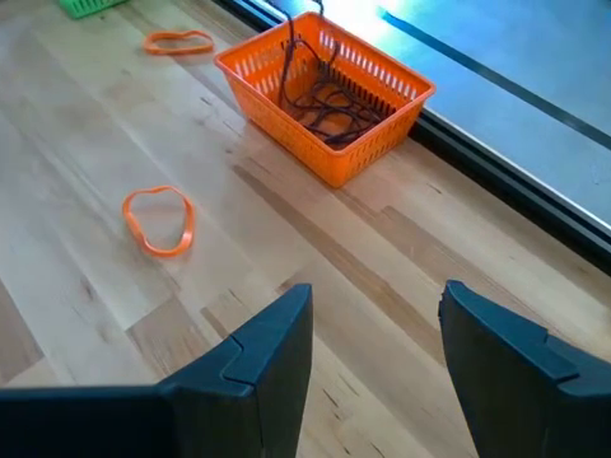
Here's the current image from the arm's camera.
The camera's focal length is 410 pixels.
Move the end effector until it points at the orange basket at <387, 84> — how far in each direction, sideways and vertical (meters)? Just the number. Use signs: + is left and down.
[-0.027, -0.047]
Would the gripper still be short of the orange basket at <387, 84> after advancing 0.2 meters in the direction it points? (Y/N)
Y.
